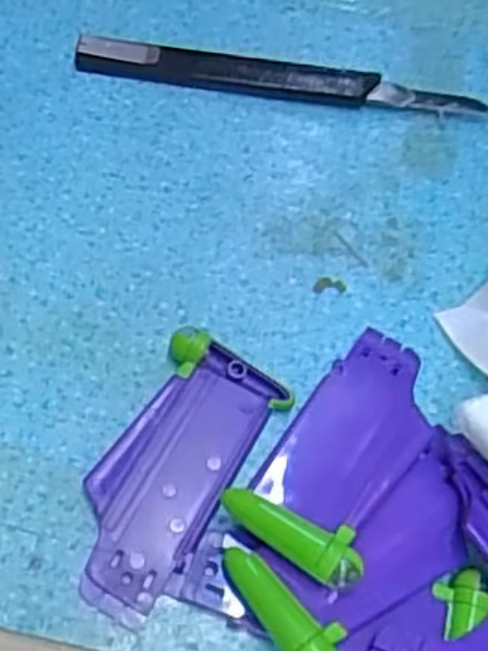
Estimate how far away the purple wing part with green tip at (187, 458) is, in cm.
27.7
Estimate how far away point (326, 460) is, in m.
0.269
